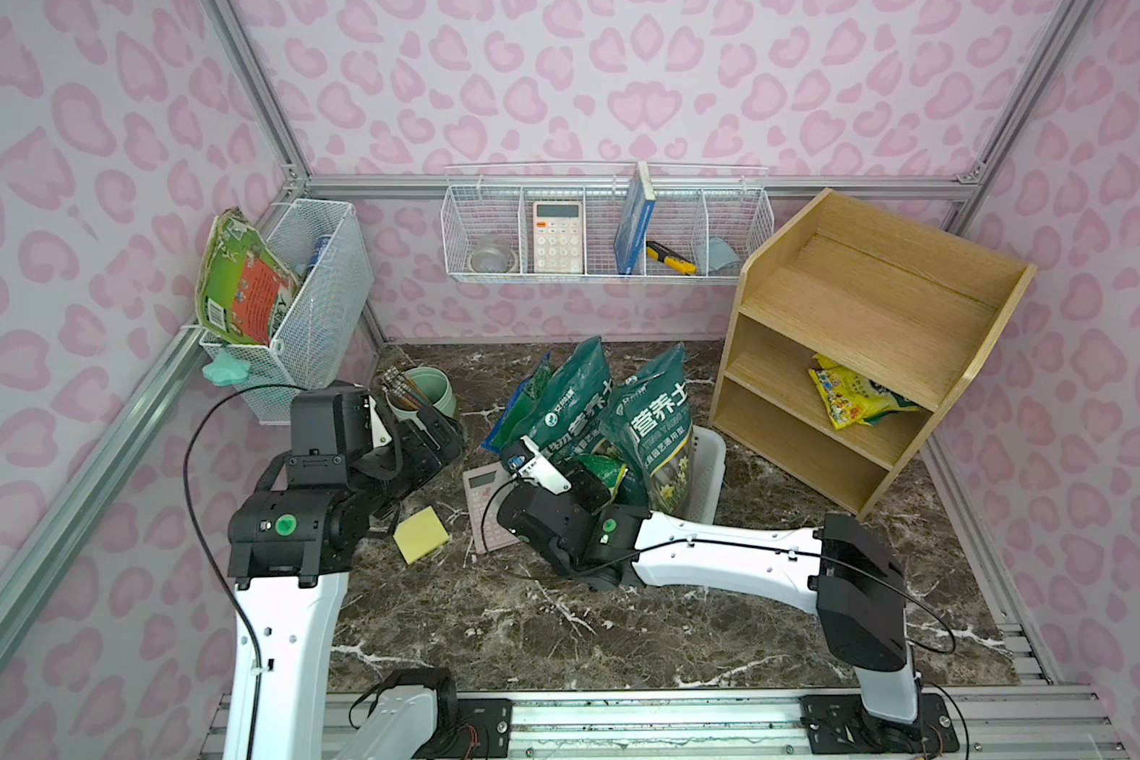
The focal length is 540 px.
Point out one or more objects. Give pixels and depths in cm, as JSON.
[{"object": "coloured pencils in cup", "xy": [406, 392], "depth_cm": 93.3}, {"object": "wooden shelf unit", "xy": [855, 330], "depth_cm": 79.5}, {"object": "yellow fertilizer packet", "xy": [850, 398], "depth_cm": 86.4}]
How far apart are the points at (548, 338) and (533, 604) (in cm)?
60.3
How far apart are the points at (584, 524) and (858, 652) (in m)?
0.292
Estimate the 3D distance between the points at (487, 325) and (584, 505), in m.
0.678
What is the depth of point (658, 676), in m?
0.796
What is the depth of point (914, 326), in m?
0.804
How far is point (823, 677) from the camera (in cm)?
79.2
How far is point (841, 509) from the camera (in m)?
0.958
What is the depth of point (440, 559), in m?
0.913
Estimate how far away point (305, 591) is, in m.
0.390
